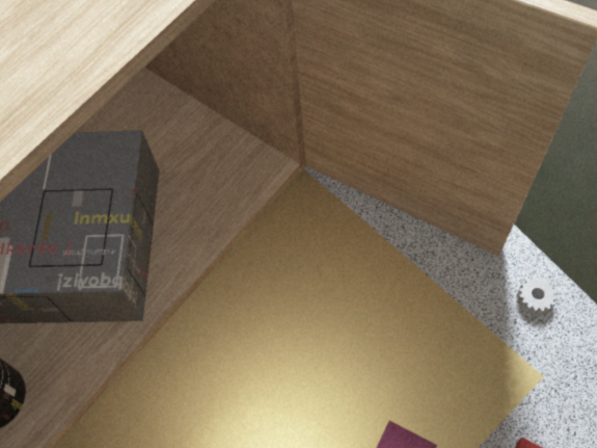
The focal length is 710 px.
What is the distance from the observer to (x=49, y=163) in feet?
2.21

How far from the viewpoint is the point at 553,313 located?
2.203 feet

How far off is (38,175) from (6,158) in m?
0.28

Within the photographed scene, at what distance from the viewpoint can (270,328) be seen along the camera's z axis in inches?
26.73

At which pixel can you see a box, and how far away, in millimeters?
(60, 240), 634 millimeters

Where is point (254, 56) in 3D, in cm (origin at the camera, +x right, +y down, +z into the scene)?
(-4.0, -15.1, 63.7)

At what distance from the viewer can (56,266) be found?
0.62 metres

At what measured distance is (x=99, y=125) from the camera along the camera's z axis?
31.03 inches

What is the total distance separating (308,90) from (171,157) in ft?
0.65

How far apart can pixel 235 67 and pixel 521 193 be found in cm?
28.9

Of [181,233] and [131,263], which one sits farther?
[181,233]

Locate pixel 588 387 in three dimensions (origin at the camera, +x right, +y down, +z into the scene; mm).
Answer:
(257, 145, 638)

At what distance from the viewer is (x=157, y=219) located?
2.383ft

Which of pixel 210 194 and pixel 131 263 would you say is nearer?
pixel 131 263

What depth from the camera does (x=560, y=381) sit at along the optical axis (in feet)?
2.10

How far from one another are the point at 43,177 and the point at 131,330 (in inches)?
6.64

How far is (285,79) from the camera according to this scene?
2.079ft
